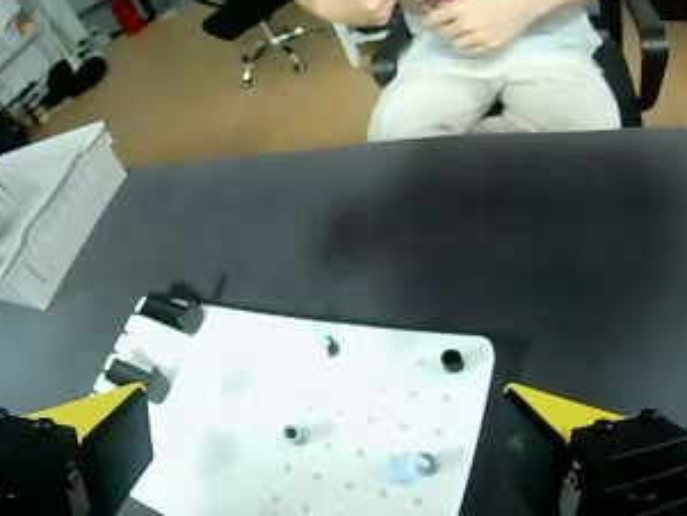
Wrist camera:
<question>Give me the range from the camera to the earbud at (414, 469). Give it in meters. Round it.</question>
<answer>0.24m.</answer>
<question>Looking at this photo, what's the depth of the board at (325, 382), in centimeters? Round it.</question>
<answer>29cm.</answer>
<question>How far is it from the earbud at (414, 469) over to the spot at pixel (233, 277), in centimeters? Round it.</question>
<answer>22cm.</answer>
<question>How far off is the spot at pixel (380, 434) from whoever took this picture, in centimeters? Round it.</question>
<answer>26cm.</answer>
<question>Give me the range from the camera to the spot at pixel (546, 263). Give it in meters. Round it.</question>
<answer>0.29m.</answer>
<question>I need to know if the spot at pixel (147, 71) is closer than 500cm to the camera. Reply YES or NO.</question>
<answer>YES.</answer>
